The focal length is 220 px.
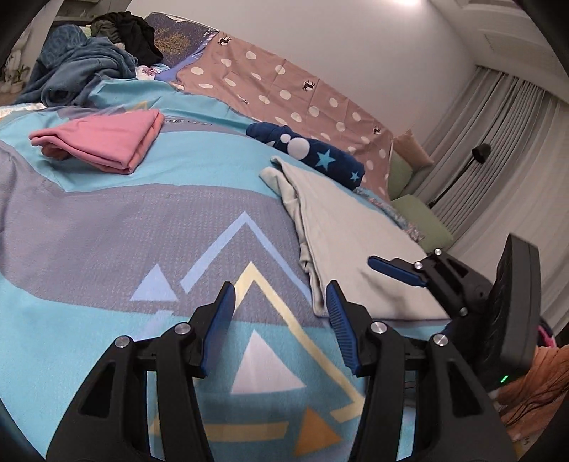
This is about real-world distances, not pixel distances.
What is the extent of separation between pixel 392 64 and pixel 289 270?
71.89 inches

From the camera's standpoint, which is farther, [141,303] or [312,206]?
[312,206]

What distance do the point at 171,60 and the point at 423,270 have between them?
1.290 meters

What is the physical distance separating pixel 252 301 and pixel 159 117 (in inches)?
18.71

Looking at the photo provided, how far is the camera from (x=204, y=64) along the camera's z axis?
0.843 m

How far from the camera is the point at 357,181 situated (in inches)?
22.68

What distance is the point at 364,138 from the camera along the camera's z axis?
1.299m

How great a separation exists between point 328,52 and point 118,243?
1587 millimetres

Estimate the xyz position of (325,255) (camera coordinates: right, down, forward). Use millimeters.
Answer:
(40, 23, 201)

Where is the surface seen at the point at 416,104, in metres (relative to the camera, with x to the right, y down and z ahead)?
(1.142, -1.072, 1.365)

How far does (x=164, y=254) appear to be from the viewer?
0.507ft

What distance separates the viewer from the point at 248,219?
0.703 feet

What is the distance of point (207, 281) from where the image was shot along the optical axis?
14.6cm

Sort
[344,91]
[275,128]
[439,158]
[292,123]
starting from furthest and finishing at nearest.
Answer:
[439,158]
[344,91]
[292,123]
[275,128]

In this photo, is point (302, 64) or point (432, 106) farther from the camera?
point (432, 106)

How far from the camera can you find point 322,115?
117.8cm

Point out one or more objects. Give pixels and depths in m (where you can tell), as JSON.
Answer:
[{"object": "blue bedspread", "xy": [107, 320], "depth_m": 0.099}, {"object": "cream cloth", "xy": [359, 242]}, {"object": "folded pink garment", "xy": [103, 142], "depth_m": 0.219}, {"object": "navy star-patterned roll", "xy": [313, 156], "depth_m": 0.568}]

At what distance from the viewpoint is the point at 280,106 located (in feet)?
3.351
